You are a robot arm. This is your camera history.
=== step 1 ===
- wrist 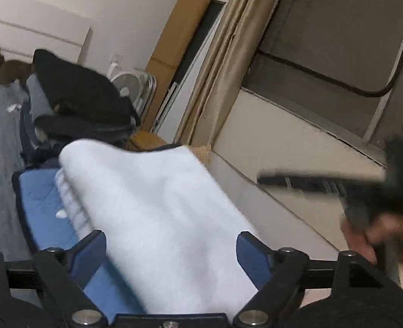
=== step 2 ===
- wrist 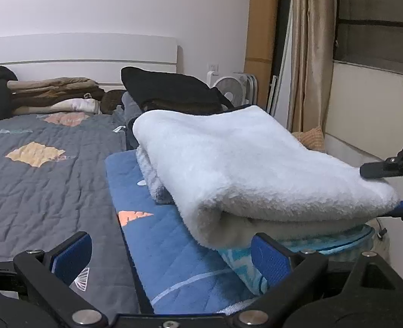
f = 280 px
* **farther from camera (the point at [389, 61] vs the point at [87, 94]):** The point at [87, 94]
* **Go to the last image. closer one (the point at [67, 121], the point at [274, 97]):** The point at [67, 121]
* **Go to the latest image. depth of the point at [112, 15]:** 1701 mm
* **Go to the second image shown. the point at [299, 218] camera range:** 207 mm
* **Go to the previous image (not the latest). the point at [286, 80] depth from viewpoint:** 1417 mm
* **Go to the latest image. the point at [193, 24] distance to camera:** 1896 mm
